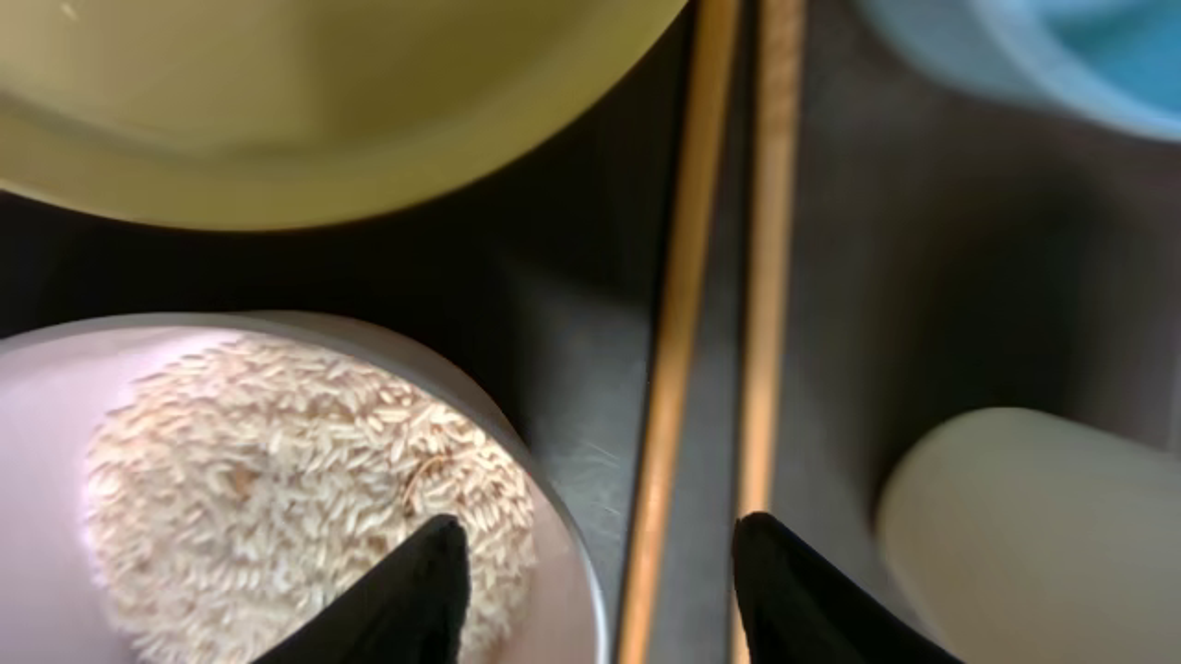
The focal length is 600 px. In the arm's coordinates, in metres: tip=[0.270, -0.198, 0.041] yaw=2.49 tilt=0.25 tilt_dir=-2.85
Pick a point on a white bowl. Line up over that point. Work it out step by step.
White bowl: at (556, 537)
Where the gripper would land: (562, 426)
Gap right in the picture ≈ -0.003 m
Gap up in the picture ≈ -0.021 m
Picture right, in the arm's axes = (cos(yaw), sin(yaw)) = (cos(2.49), sin(2.49)) = (-0.795, 0.606)
Picture up, in the arm's axes = (-sin(yaw), cos(yaw)) = (-0.606, -0.795)
Move = gap right * picture right + gap up * picture up = -0.003 * (-0.795, 0.606) + (-0.021) * (-0.606, -0.795) = (0.015, 0.015) m
Goal = tip + move = (0.270, -0.198) + (0.015, 0.015) = (0.285, -0.183) m
Distance to move = sqrt(0.015^2 + 0.015^2) = 0.021 m
Lined up before moving (within 0.02 m)? 0.021 >= 0.02, so no
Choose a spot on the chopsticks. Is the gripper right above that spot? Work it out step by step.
Chopsticks: at (687, 268)
Where the gripper would land: (562, 426)
Gap right in the picture ≈ 0.026 m
Gap up in the picture ≈ 0.038 m
Picture right, in the arm's axes = (cos(yaw), sin(yaw)) = (cos(2.49), sin(2.49)) = (-0.795, 0.606)
Picture up, in the arm's axes = (-sin(yaw), cos(yaw)) = (-0.606, -0.795)
Move = gap right * picture right + gap up * picture up = 0.026 * (-0.795, 0.606) + 0.038 * (-0.606, -0.795) = (-0.044, -0.014) m
Goal = tip + move = (0.270, -0.198) + (-0.044, -0.014) = (0.226, -0.212) m
Distance to move = sqrt((-0.044)^2 + (-0.014)^2) = 0.046 m
Lined up (within 0.02 m)? 0.046 >= 0.02, so no
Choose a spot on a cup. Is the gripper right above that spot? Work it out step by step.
Cup: at (1034, 537)
Where the gripper would land: (562, 426)
Gap right in the picture ≈ 0.085 m
Gap up in the picture ≈ -0.008 m
Picture right, in the arm's axes = (cos(yaw), sin(yaw)) = (cos(2.49), sin(2.49)) = (-0.795, 0.606)
Picture up, in the arm's axes = (-sin(yaw), cos(yaw)) = (-0.606, -0.795)
Move = gap right * picture right + gap up * picture up = 0.085 * (-0.795, 0.606) + (-0.008) * (-0.606, -0.795) = (-0.063, 0.058) m
Goal = tip + move = (0.270, -0.198) + (-0.063, 0.058) = (0.207, -0.140) m
Distance to move = sqrt((-0.063)^2 + 0.058^2) = 0.086 m
Lined up (within 0.02 m)? 0.086 >= 0.02, so no
